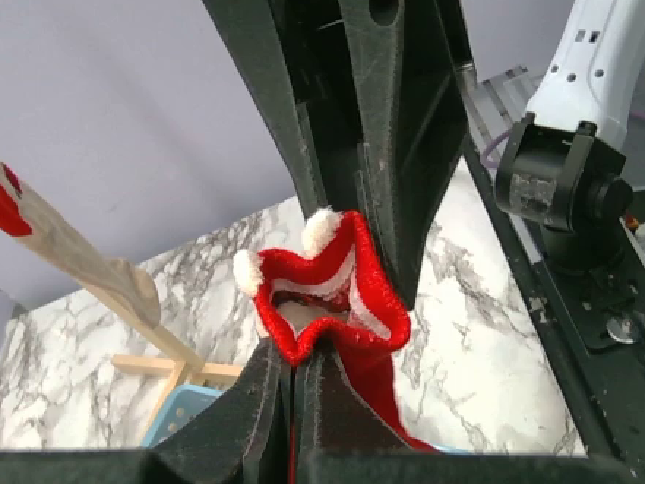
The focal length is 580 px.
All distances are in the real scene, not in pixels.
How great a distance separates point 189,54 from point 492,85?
37.4cm

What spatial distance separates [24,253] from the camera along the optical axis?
862mm

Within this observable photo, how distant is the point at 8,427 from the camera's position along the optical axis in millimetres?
727

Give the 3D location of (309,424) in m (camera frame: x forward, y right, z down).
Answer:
(0.087, -0.002, 0.028)

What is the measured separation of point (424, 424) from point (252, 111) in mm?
444

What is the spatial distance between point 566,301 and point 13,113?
0.656m

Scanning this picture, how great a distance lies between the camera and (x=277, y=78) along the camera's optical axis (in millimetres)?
164

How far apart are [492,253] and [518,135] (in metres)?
0.159

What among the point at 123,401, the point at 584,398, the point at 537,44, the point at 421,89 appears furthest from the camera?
the point at 537,44

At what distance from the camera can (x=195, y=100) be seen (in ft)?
2.343

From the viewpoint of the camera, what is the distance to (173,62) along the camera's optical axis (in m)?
0.680

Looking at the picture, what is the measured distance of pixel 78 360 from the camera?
75.3cm

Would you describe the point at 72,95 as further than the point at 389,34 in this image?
Yes

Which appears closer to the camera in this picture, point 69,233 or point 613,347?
point 69,233

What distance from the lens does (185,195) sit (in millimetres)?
810

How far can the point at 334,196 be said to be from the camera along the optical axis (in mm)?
169

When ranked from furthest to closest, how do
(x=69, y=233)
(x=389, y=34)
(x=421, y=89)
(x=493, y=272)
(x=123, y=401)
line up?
(x=123, y=401)
(x=493, y=272)
(x=69, y=233)
(x=421, y=89)
(x=389, y=34)

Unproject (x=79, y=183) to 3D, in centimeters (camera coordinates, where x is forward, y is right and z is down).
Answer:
(78.0, -32.8, -7.8)

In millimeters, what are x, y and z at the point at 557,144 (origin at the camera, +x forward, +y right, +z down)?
(419, 171, -71)

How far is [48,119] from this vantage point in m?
0.712

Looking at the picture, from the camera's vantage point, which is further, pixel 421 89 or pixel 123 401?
pixel 123 401

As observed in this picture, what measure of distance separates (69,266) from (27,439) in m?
0.417

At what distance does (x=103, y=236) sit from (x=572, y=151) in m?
0.667
